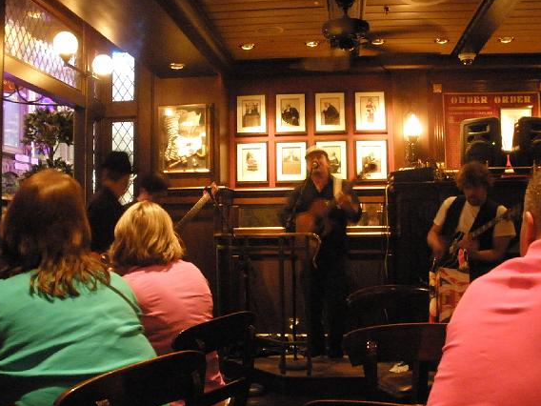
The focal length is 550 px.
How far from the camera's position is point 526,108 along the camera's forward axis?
635 cm

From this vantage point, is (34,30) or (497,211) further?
(34,30)

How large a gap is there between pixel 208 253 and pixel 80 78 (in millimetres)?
2434

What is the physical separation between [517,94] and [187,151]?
3.89 meters

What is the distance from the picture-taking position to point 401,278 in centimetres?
458

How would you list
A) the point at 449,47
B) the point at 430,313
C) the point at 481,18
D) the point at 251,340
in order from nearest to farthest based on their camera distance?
the point at 251,340
the point at 430,313
the point at 481,18
the point at 449,47

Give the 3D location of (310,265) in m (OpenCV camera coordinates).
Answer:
(0.33, 0.52, 4.55)

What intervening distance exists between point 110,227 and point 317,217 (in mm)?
1978

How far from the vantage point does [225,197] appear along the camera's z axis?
19.9 ft

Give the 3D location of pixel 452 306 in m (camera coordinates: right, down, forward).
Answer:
(1.23, 0.70, 3.68)

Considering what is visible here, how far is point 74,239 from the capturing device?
1528 mm

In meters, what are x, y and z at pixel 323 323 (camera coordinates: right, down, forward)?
(0.52, 1.19, 5.37)

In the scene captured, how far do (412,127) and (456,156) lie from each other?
0.64 m

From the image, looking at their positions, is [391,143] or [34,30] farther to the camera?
[391,143]

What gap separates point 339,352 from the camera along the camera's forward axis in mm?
4863

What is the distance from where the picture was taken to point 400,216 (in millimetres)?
4644

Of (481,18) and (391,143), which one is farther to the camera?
(391,143)

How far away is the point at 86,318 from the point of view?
1.38 metres

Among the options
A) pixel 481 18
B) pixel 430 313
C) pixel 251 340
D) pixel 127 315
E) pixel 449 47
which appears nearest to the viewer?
pixel 127 315

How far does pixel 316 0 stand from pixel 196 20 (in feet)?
3.57

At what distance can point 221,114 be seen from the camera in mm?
6212

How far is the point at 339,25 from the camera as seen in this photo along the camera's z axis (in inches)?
163

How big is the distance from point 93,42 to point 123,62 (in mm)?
407
